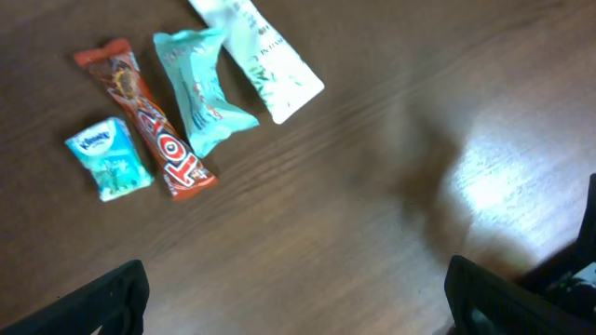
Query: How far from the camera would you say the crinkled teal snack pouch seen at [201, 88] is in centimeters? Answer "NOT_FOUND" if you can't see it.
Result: 27.8 centimetres
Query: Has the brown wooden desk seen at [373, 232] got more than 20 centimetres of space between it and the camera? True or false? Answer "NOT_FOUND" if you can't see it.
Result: True
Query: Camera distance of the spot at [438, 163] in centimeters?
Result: 38.8 centimetres
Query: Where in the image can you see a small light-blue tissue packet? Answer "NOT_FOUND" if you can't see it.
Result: [110, 160]
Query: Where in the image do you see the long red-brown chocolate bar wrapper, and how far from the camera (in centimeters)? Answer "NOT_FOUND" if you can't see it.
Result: [148, 121], 30.4 centimetres
